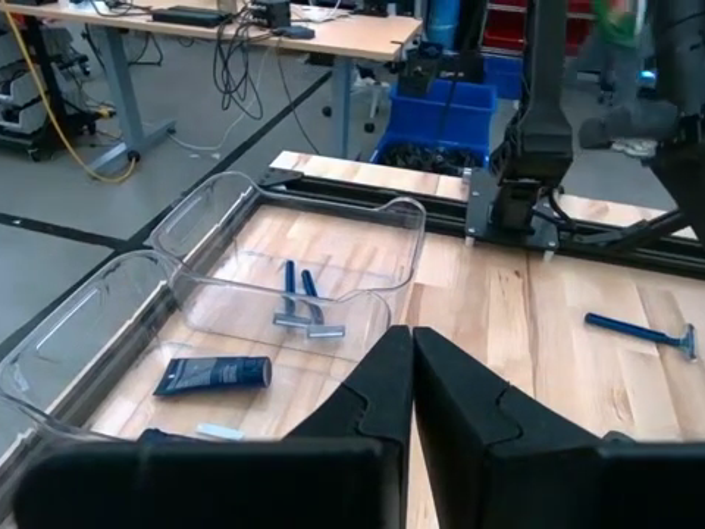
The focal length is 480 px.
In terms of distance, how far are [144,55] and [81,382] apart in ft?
14.060

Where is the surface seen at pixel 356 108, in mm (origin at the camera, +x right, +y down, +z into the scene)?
(29, -1085, 3305)

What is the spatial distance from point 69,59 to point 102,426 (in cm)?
342.2

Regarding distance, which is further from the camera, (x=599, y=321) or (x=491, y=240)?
(x=491, y=240)

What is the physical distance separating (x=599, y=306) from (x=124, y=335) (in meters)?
0.525

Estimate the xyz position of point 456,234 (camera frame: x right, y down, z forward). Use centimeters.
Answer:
(14.7, -4.3, 66.8)

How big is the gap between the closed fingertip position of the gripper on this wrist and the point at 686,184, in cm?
32.4

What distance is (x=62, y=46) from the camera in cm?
268.8

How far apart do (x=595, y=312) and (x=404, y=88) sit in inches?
79.02

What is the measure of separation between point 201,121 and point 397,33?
5.151 ft

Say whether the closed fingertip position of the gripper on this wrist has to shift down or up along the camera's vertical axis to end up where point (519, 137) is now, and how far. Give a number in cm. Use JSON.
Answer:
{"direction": "up", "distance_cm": 17.2}

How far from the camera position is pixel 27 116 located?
8.006 ft

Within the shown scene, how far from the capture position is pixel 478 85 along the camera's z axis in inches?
100.42

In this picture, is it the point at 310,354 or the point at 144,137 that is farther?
the point at 144,137

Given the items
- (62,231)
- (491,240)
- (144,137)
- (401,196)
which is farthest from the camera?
(144,137)

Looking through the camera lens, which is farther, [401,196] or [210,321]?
[401,196]

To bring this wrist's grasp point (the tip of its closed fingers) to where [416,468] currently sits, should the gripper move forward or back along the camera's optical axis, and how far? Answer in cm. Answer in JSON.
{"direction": "forward", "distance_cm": 28.0}

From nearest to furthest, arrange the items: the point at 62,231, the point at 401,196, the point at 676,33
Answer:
the point at 676,33, the point at 401,196, the point at 62,231

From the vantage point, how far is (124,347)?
0.456m

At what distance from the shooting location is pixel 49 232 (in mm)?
2071

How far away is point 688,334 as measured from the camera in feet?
1.682

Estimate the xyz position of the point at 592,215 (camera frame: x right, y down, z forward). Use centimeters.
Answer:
(37.4, -7.7, 72.3)

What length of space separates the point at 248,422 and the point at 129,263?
180 mm

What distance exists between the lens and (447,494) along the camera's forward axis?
79 mm

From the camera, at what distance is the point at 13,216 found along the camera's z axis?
7.054 feet

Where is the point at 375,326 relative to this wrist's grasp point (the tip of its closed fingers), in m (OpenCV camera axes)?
(0.010, 0.044, 0.377)

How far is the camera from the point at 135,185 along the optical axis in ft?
7.898
